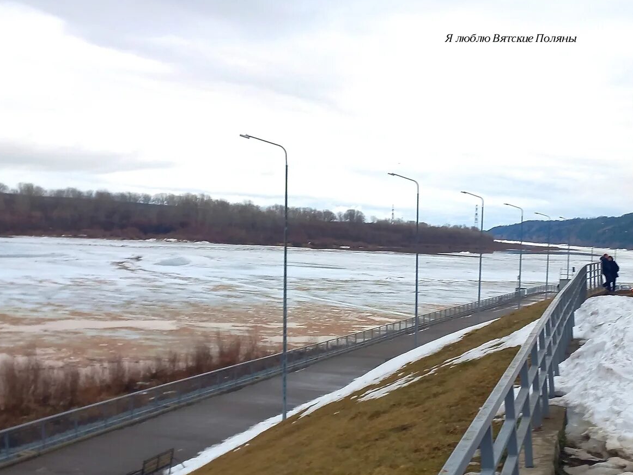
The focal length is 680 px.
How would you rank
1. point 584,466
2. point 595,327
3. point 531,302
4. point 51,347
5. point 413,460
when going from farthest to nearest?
point 531,302
point 51,347
point 595,327
point 413,460
point 584,466

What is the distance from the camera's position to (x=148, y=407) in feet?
81.7

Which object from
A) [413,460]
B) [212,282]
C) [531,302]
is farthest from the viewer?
[212,282]

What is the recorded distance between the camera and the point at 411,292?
73.3m

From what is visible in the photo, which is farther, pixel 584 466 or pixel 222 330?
pixel 222 330

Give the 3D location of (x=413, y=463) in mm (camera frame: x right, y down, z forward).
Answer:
(1081, 2510, 7601)

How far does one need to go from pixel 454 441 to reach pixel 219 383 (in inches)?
866

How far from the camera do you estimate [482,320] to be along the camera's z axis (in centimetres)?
4827

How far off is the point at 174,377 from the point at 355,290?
41964mm

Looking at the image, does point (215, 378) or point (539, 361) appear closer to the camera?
point (539, 361)

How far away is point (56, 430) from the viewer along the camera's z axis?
21521 mm

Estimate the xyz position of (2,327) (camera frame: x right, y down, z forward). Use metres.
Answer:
(-18.59, 5.31, 40.56)

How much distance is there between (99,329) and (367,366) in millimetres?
17549

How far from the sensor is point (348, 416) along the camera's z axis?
13.5 m

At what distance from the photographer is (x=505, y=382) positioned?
13.1ft

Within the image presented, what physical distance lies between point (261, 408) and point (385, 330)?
19.4m

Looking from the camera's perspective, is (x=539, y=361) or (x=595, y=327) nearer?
(x=539, y=361)

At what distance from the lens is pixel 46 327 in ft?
136

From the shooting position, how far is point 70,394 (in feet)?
89.9

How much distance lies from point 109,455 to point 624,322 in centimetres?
1550

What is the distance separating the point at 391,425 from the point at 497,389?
274 inches

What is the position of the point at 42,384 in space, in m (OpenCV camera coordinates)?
(-11.07, 5.92, 27.64)

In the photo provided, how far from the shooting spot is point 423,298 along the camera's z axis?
228ft
